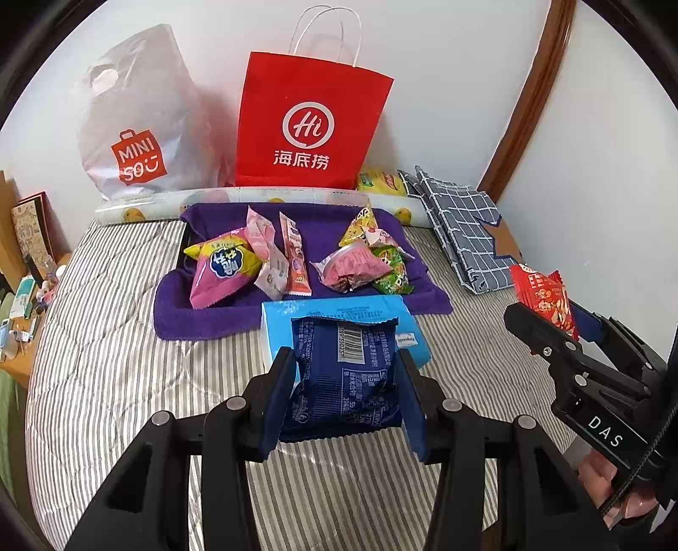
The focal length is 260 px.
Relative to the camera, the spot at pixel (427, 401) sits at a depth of 78 mm.
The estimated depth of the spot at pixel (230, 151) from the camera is 436 mm.
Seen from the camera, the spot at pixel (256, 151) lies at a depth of 377 mm.
